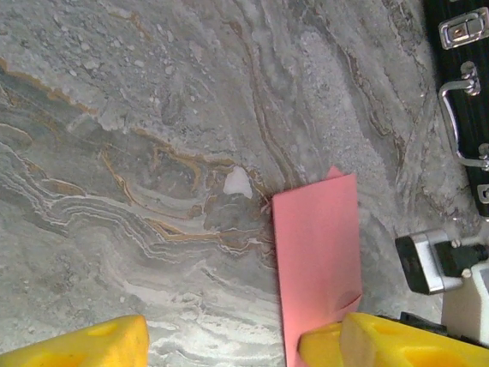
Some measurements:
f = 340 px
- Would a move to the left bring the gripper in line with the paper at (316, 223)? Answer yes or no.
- no
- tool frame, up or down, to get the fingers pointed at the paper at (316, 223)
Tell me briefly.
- It's down in the gripper's frame.
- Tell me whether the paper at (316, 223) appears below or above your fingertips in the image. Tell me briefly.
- In the image, the paper at (316, 223) is above the fingertips.
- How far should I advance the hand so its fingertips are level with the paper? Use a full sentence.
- The gripper's remaining advance to be level with the paper is 142 mm.
